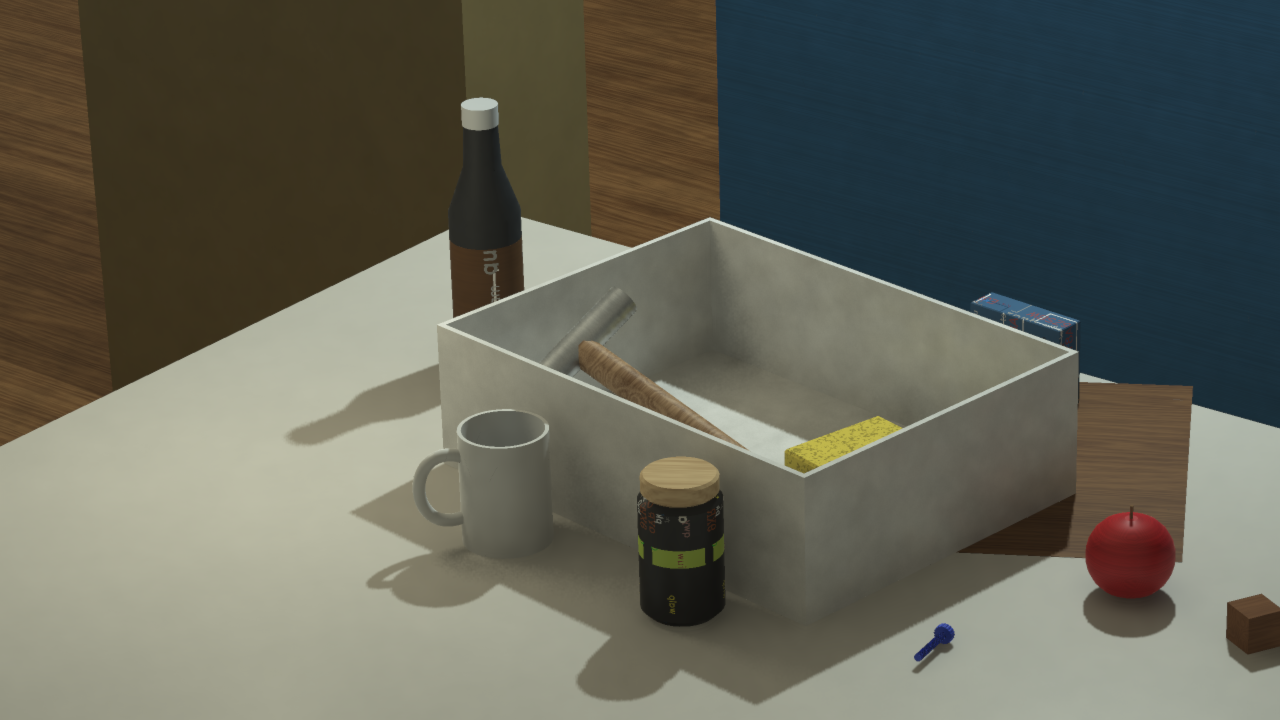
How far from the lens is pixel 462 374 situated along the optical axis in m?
3.15

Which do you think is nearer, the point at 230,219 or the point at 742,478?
the point at 742,478

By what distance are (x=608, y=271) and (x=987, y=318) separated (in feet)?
1.02

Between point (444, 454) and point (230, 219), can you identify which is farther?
point (230, 219)

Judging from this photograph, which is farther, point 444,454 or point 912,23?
point 912,23

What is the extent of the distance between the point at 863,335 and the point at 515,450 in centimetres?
36.5

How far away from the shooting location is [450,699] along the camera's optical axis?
2852mm

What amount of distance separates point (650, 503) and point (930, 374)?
374mm

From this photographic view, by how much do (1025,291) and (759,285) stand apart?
55.0cm

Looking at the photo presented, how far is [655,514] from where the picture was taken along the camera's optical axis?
290.4cm

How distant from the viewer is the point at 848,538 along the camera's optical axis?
9.654ft

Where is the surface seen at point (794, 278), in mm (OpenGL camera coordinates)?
(126, 66, -3280)

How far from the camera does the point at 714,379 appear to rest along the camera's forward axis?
3.33m

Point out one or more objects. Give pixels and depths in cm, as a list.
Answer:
- bottle (483, 217): 329.4 cm
- bolt (941, 636): 289.8 cm

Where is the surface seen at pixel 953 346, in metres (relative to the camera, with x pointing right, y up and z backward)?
(0.246, 0.011, -3.167)

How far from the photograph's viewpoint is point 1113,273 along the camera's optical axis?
146.62 inches

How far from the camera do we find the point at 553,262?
11.720ft

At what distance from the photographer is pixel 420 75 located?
15.026 feet
